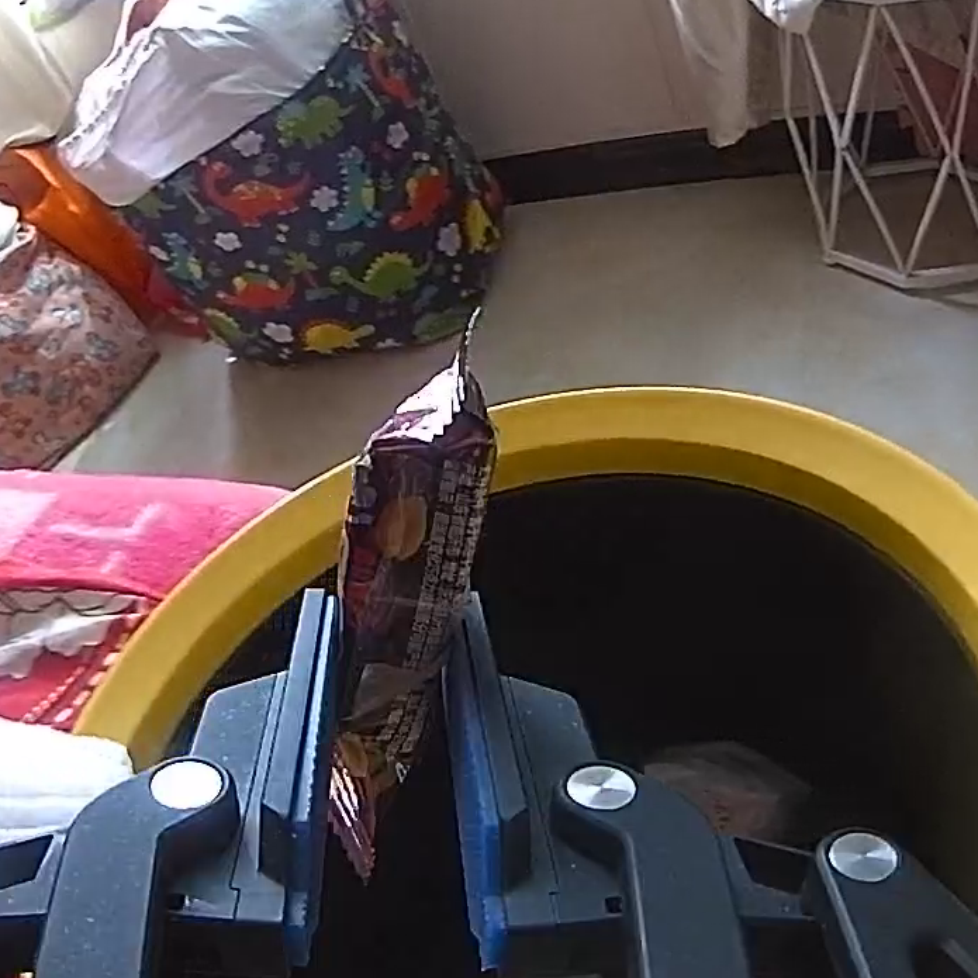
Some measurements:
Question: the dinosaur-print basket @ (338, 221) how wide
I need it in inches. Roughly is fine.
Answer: 20

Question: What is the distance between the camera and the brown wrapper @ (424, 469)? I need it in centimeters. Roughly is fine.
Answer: 10

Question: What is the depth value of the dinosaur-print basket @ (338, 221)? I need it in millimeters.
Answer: 1158

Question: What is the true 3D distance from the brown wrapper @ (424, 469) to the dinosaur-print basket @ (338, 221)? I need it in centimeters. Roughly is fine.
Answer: 109

